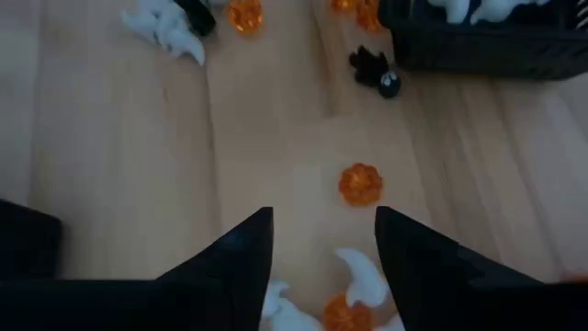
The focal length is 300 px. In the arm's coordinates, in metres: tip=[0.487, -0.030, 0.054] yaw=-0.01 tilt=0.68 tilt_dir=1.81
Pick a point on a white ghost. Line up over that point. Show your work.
White ghost: pixel (362, 275)
Where the gripper would land: (337, 229)
Error right in the image ~ 0.012 m
Error up in the image ~ -0.022 m
Image right, in the arm's axes = (cos(yaw), sin(yaw)) = (cos(-0.01), sin(-0.01)) = (1.000, -0.010)
Image up, in the arm's axes = (-sin(yaw), cos(yaw)) = (0.010, 1.000)
Move = error right * image right + error up * image up = 0.012 * (1.000, -0.010) + (-0.022) * (0.010, 1.000) = (0.012, -0.022) m
Goal = tip + move = (0.487, -0.030) + (0.012, -0.022) = (0.499, -0.052) m
Distance to move = sqrt(0.012**2 + (-0.022)**2) = 0.025 m
Lined up already (within 0.02 m)? 0.025 >= 0.02, so no
